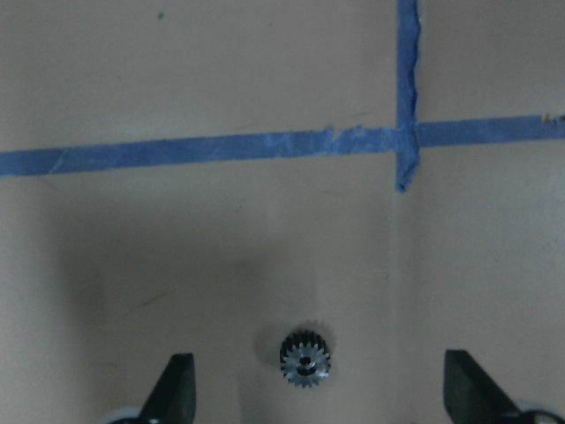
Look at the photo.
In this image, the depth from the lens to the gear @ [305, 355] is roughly 17.6 centimetres.
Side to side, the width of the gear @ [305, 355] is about 2.1 centimetres.
